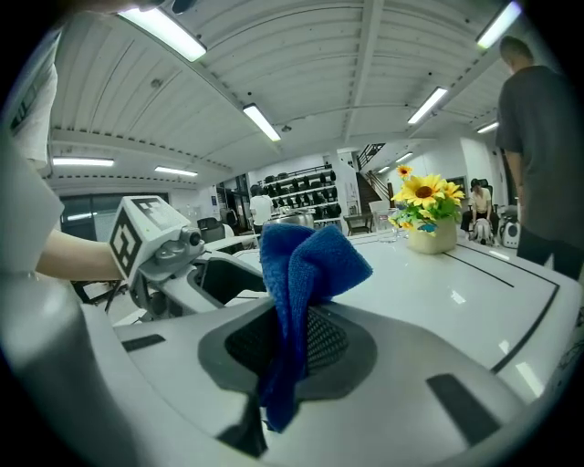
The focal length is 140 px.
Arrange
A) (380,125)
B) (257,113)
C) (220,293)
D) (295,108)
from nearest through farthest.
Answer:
(220,293) → (257,113) → (295,108) → (380,125)

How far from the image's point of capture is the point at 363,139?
125.96 inches

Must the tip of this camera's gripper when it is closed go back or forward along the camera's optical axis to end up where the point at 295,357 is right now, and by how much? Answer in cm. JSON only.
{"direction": "back", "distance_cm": 2.5}

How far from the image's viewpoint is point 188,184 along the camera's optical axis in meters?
3.86

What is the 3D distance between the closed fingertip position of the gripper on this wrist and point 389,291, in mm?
173

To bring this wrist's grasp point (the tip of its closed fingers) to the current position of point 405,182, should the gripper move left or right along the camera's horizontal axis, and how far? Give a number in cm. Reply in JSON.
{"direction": "right", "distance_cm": 25.6}

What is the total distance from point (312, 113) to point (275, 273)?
3186 mm

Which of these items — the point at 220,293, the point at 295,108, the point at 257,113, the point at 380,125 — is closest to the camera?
the point at 220,293

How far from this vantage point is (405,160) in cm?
398.7

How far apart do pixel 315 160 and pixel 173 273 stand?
4.38 meters

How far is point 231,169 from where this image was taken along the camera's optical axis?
3918 mm

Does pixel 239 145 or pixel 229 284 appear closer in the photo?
pixel 229 284

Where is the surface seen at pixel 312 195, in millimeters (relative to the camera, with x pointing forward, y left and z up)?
(3441, -505, 886)

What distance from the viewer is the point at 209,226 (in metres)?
1.79

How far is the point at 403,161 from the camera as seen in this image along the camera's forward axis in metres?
4.04

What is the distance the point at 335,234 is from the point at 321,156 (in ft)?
14.42

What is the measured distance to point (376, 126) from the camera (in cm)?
272.5

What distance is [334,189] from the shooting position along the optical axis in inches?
129.72

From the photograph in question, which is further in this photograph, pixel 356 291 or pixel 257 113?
pixel 257 113

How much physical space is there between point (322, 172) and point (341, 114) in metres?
1.42

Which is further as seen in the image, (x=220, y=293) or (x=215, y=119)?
(x=215, y=119)

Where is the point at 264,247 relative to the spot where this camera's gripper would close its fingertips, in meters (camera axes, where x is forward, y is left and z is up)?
(0.001, 0.016, 0.039)

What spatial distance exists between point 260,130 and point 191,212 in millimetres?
3348

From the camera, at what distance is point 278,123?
2383 mm

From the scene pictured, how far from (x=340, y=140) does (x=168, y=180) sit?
211.03 inches

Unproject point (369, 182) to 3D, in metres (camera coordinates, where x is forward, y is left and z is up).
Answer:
(5.014, -3.100, 1.925)

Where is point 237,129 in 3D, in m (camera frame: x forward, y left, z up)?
(2.305, 1.114, 2.048)
